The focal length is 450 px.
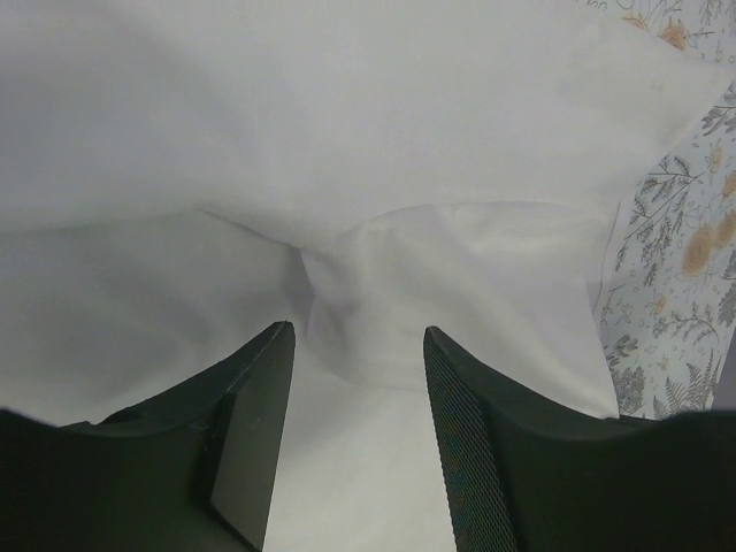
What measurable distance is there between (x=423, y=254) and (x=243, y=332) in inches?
3.24

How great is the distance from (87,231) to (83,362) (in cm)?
4.3

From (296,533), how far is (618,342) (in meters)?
0.25

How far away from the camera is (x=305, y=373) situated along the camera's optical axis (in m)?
0.19

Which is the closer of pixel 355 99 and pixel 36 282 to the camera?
pixel 36 282

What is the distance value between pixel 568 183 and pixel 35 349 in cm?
24.3

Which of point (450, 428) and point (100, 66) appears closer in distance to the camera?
point (450, 428)

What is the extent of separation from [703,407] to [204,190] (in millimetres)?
503

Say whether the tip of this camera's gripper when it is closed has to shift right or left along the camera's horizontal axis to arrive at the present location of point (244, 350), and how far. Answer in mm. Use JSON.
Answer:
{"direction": "left", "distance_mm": 28}

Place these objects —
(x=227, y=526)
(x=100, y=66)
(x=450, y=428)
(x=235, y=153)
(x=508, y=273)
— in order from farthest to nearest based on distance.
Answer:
(x=508, y=273) > (x=235, y=153) > (x=100, y=66) > (x=450, y=428) > (x=227, y=526)

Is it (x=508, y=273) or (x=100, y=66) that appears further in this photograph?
(x=508, y=273)

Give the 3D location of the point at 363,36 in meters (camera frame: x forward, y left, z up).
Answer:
(0.160, -0.002, 0.087)

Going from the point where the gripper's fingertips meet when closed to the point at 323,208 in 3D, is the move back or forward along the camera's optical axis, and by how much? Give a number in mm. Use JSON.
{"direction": "forward", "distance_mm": 21}

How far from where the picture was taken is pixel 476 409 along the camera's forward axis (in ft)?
0.27

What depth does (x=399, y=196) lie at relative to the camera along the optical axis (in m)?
0.19

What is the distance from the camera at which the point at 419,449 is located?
0.783 ft

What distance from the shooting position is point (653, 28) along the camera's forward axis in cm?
23.9

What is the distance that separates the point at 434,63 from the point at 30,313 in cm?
16.5

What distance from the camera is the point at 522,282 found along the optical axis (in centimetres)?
23.8

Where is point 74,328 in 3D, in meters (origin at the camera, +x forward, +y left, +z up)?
(0.139, 0.089, -0.015)

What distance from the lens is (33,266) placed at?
0.425 feet

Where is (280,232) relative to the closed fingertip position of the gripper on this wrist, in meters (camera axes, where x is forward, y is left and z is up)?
(0.015, 0.027, 0.035)

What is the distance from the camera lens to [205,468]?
0.07 meters

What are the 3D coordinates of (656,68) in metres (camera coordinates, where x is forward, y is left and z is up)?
(0.241, -0.161, 0.115)

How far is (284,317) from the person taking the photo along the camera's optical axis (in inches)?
6.92

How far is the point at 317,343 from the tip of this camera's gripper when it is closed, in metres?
0.04

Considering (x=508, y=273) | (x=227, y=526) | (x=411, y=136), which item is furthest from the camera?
(x=508, y=273)
